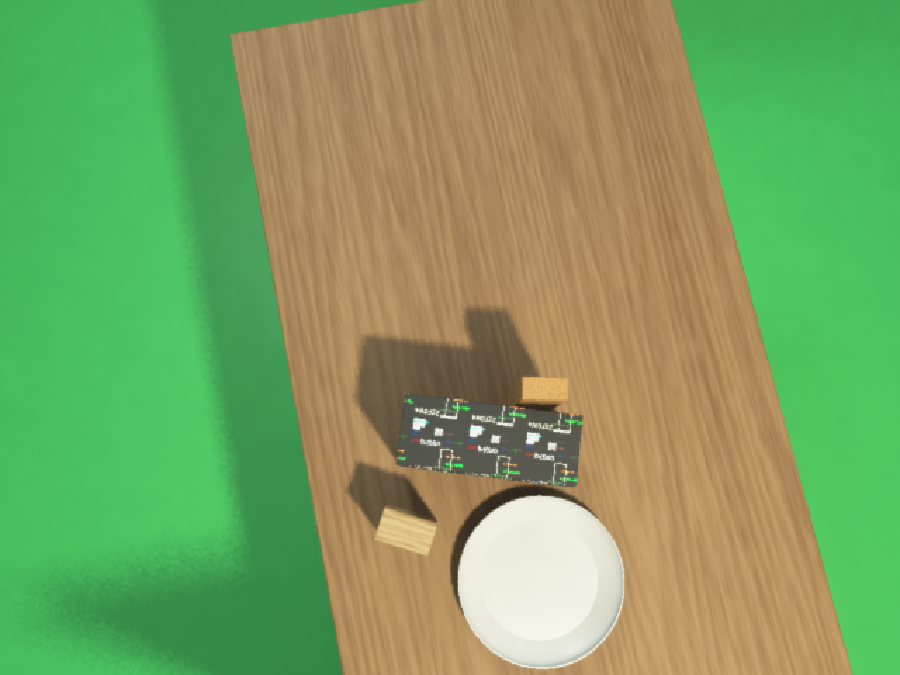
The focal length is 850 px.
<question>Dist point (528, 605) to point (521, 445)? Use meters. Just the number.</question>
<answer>0.24</answer>
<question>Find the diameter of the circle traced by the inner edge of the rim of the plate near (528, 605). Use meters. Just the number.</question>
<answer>0.21</answer>
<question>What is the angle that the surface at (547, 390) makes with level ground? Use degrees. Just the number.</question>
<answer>0</answer>
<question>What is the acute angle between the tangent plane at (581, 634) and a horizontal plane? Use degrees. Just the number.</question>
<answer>28</answer>
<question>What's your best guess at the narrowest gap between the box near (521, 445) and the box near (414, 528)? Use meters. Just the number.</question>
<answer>0.05</answer>
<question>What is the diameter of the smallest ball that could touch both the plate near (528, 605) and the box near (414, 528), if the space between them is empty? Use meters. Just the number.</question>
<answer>0.04</answer>
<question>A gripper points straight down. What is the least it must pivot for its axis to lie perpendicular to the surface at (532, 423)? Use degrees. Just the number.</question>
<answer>0</answer>
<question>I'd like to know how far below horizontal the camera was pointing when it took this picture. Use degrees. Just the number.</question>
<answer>80</answer>
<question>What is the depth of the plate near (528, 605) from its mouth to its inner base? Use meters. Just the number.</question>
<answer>0.02</answer>
